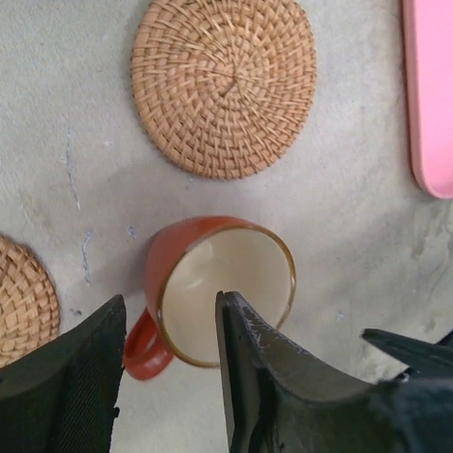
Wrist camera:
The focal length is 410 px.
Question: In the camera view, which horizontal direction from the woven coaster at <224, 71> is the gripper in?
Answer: left

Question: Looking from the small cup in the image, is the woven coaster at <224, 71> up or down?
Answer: up

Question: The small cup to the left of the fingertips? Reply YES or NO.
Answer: NO

